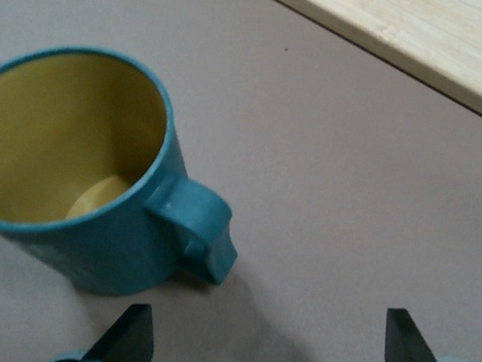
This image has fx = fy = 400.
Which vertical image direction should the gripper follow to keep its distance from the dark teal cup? down
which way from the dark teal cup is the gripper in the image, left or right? right
